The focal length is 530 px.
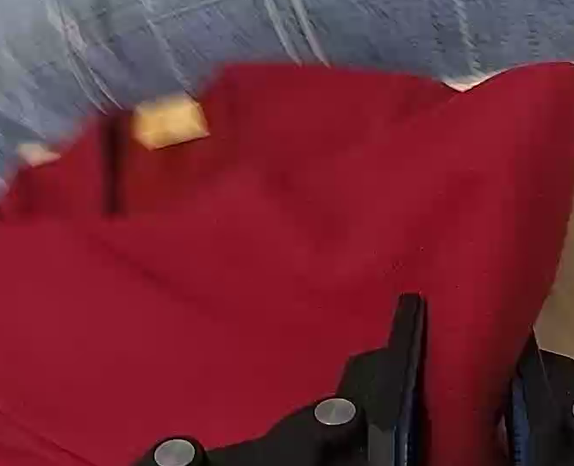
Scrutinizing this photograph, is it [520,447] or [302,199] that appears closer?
[520,447]

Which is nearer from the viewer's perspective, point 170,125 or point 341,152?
point 341,152

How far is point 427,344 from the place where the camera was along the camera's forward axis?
98mm

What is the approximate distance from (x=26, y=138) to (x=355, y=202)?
306 mm

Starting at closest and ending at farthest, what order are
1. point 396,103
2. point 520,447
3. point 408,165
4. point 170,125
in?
point 520,447, point 408,165, point 396,103, point 170,125

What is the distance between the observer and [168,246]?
0.667 feet

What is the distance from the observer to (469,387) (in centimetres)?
8.8

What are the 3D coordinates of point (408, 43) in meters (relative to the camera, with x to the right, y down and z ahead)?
(0.051, -0.084, 0.218)

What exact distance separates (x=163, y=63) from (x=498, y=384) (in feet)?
0.795

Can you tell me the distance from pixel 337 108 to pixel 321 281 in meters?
0.090

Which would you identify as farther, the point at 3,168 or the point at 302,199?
the point at 3,168

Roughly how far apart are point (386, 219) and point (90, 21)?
21.8cm

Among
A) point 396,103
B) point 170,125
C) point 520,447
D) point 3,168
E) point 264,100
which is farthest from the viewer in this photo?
point 3,168

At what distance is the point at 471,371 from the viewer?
0.295ft

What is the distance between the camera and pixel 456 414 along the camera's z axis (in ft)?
0.283

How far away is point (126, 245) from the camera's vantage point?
21.5cm

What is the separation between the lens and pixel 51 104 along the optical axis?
0.329 m

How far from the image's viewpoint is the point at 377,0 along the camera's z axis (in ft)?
0.678

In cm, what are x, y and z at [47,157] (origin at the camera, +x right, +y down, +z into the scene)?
(-18.0, -4.7, 35.8)

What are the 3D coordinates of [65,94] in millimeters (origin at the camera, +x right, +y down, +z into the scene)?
(-150, -82, 317)

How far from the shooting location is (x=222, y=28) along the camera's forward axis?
0.244m

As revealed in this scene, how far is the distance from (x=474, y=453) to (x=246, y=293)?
0.342 ft

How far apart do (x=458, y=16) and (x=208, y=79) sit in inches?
5.24
